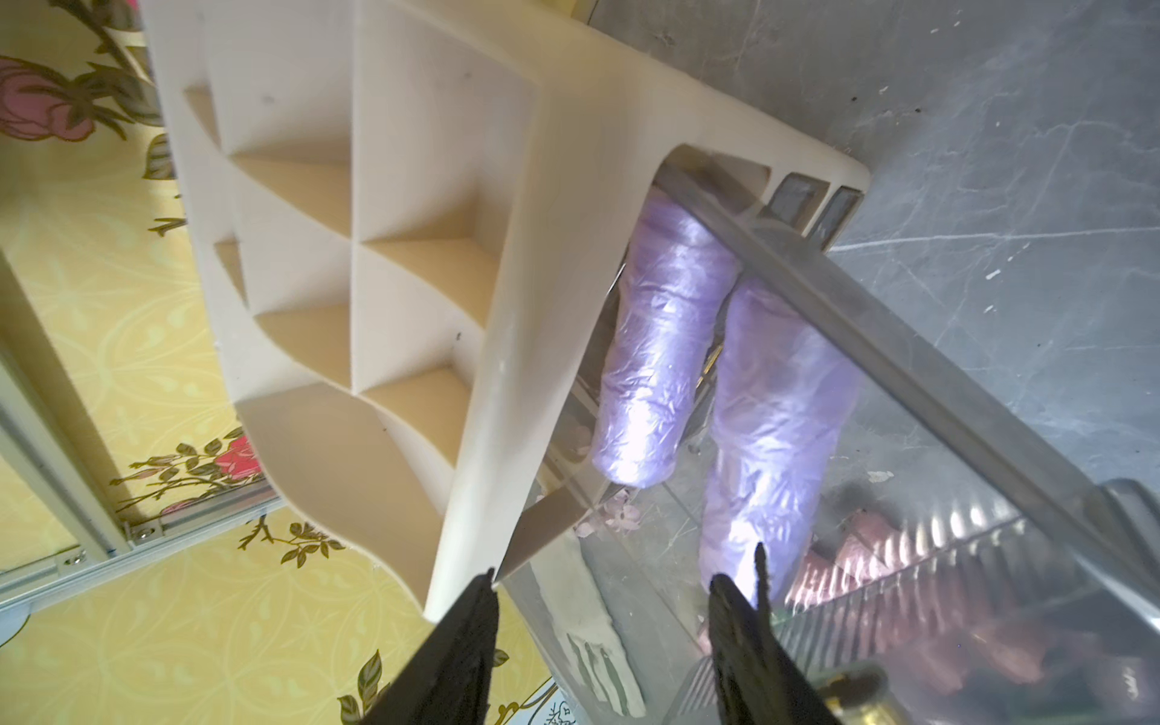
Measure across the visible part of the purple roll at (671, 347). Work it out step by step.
True size ≈ 3.3 cm
Endpoints: (615, 329), (705, 358)
Apparent size = √((705 − 615)² + (358 − 329)²) = 95 px
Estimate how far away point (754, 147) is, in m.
0.115
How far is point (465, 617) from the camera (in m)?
0.080
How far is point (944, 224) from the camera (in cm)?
23.0
